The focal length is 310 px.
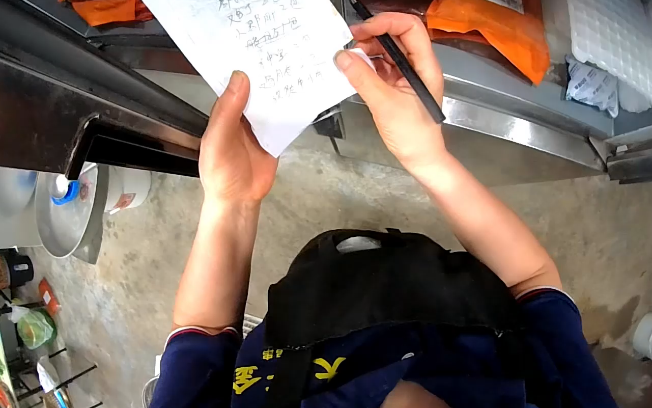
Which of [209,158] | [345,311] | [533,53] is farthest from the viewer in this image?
[533,53]

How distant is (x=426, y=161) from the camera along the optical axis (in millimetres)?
238

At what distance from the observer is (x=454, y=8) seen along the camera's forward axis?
14.04 inches

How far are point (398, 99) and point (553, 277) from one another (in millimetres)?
252

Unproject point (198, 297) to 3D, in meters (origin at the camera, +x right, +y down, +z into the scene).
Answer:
(-0.127, 0.097, 0.288)

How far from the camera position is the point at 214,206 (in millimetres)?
248

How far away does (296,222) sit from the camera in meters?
1.418

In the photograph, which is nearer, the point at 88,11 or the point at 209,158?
the point at 209,158

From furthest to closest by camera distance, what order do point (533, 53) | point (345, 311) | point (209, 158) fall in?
point (533, 53), point (345, 311), point (209, 158)

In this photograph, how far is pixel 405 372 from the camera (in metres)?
0.186

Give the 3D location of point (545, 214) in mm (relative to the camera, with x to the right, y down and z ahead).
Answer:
(1101, 83, 1292)

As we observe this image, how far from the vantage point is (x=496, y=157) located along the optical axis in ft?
4.150

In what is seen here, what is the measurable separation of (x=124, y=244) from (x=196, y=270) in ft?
5.254

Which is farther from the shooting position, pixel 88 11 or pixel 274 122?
pixel 88 11

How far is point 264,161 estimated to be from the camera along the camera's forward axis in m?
0.265

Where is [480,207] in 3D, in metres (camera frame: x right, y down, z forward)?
(0.139, 0.006, 0.258)

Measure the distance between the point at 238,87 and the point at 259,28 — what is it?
0.187 ft

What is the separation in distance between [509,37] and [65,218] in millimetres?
1647

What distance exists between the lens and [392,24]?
19.3cm

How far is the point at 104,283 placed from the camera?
1.583 meters

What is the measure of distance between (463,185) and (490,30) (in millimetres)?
279

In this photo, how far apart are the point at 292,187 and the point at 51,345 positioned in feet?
8.001

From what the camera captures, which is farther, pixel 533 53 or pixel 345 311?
pixel 533 53
